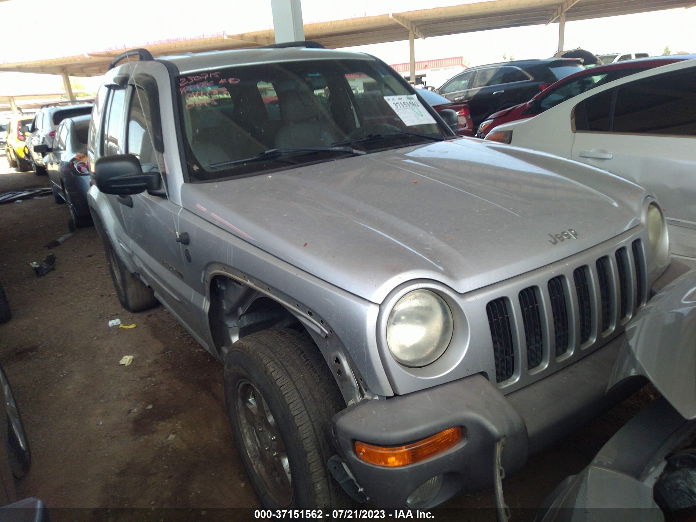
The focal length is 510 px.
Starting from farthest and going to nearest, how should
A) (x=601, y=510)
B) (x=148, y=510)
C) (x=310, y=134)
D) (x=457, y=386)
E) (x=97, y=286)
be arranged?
(x=97, y=286)
(x=310, y=134)
(x=148, y=510)
(x=457, y=386)
(x=601, y=510)

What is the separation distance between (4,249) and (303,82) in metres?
6.16

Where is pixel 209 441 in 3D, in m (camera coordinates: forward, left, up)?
(2.80, 0.75, -0.98)

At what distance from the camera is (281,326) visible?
88.6 inches

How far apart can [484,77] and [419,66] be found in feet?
151

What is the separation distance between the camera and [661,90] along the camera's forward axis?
3600mm

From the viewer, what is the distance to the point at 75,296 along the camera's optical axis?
5207 millimetres

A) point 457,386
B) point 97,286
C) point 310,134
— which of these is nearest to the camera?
point 457,386

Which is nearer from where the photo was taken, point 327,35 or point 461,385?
point 461,385

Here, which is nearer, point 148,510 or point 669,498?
point 669,498

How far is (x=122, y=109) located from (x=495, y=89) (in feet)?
29.3

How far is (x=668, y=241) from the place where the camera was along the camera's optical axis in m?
2.39

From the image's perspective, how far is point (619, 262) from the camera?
2061 millimetres

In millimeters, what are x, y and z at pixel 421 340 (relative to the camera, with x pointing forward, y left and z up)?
(1627, -234, -253)

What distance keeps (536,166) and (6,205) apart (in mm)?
10851

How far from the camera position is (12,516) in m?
1.24

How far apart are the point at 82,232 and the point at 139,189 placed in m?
5.85

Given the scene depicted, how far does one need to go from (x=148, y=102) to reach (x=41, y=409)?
206 cm

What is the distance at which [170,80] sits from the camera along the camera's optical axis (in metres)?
2.74

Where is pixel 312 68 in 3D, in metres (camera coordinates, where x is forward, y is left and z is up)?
(3.13, 0.22, 1.17)

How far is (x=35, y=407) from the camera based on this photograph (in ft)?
10.8

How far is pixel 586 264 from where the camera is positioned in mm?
1900

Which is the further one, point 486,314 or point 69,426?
point 69,426
